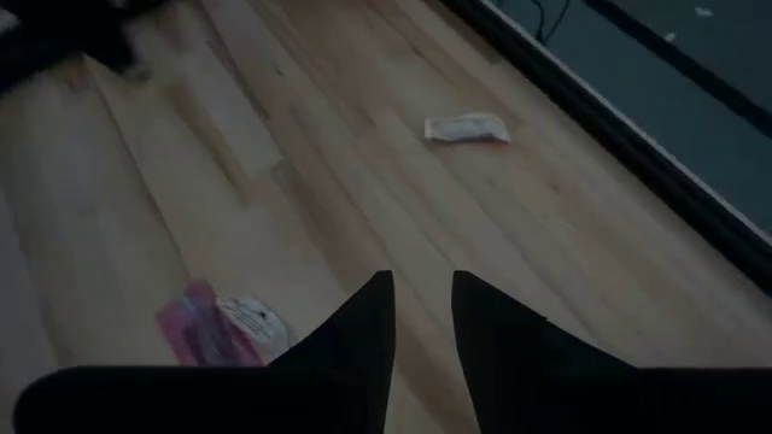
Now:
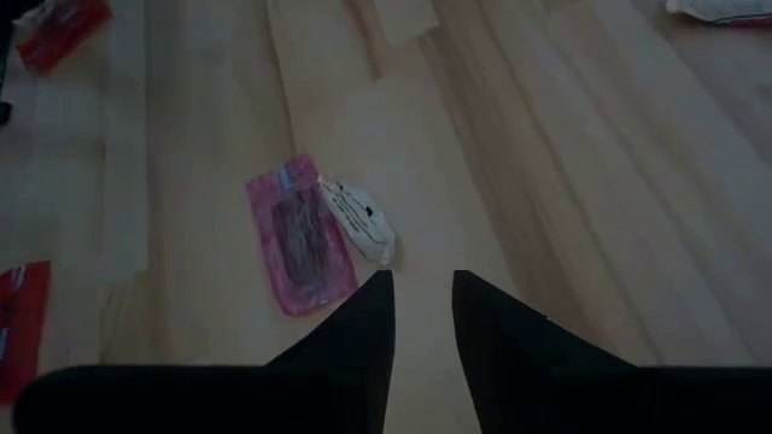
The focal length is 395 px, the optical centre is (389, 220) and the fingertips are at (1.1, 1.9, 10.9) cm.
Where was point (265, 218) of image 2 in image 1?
[179, 339]
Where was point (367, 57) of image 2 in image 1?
[233, 190]
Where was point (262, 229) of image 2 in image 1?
[177, 348]
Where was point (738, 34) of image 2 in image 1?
[467, 146]
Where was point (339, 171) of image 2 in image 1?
[232, 288]
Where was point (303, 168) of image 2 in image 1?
[201, 292]
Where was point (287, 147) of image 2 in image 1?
[182, 275]
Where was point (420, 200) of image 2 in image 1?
[299, 296]
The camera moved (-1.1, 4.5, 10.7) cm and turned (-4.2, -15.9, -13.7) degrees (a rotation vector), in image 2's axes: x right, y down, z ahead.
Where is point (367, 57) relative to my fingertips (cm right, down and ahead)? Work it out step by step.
In image 1: (233, 190)
Lens distortion: small
Without the rotation = (233, 190) rotated by (4.2, 15.9, 13.7) degrees = (362, 142)
Parallax in y = 142 - 57 = 85 px
Pixels from centre = 142 - 220 = -78 px
Depth = (focal length * move down - pixels from centre * move ahead) / parallax = (395 * 4.5 - (-78) * 10.7) / 85 = (1777.5 - (-834.6)) / 85 = 2612.1 / 85 = 30.7 cm
Right of the camera = (x - centre x) * depth / focal length = (367 - 389) * 30.7 / 395 = -1.7 cm
Down from the camera = (y - centre y) * depth / focal length = (57 - 220) * 30.7 / 395 = -12.7 cm
From the fingertips = (right, down, depth) - fingertips = (-1.7, -12.7, 30.7) - (1.1, 1.9, 10.9) = (-2.8, -14.6, 19.8) cm
Is that point where the fingertips would close? no
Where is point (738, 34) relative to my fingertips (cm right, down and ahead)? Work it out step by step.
In image 1: (467, 146)
Lens distortion: small
Without the rotation = (467, 146) rotated by (4.2, 15.9, 13.7) degrees = (614, 143)
Parallax in x = 614 - 738 = -124 px
Pixels from centre = 614 - 389 = 225 px
Depth = (focal length * move right - pixels from centre * move ahead) / parallax = (395 * (-1.1) - 225 * 10.7) / (-124) = (-434.5 - 2407.5) / (-124) = -2842 / (-124) = 22.9 cm
Right of the camera ≈ 20.5 cm
Down from the camera ≈ -10.9 cm
From the fingertips = (right, down, depth) - fingertips = (20.5, -10.9, 22.9) - (1.1, 1.9, 10.9) = (19.4, -12.8, 12.0) cm
Is that point where the fingertips would close? no
